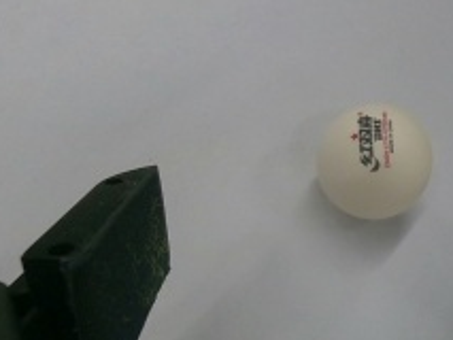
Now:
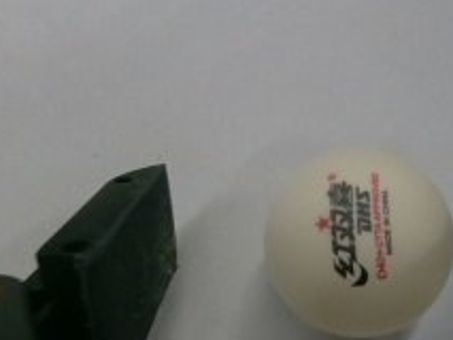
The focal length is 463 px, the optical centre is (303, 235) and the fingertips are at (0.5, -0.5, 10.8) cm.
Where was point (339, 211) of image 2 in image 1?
[364, 130]
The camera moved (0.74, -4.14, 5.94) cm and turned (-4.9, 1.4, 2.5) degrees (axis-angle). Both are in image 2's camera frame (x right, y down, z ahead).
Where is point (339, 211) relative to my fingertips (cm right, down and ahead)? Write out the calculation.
Match in image 1: (364, 130)
Lens distortion: small
Corrected for the turn = (364, 130) rotated by (4.9, -1.4, -2.5) degrees = (348, 85)
Disparity in y = 85 − 211 = -126 px
Pixels from centre = 85 − 235 = -150 px
Depth = (focal length × move down − pixels from centre × move ahead) / disparity = (463 × (-4.14) − (-150) × 5.94) / (-126) = (-1916.82 − (-891)) / (-126) = -1025.82 / (-126) = 8.1 cm
Right of the camera = (x − centre x) × depth / focal length = (339 − 303) × 8.1 / 463 = 0.6 cm
Down from the camera = (y − centre y) × depth / focal length = (211 − 235) × 8.1 / 463 = -0.4 cm
From the fingertips = (right, down, depth) − fingertips = (0.6, -0.4, 8.1) − (0.5, -0.5, 10.8) = (0.1, 0.1, -2.7) cm
Would the fingertips close on that exact spot? yes
